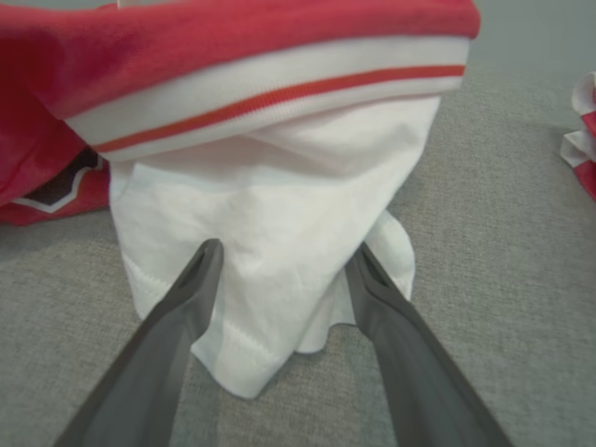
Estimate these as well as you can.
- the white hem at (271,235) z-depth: 9.6cm
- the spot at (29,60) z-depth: 7.0cm
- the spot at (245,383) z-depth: 9.5cm
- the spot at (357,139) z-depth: 9.1cm
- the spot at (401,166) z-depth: 10.0cm
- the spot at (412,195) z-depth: 15.1cm
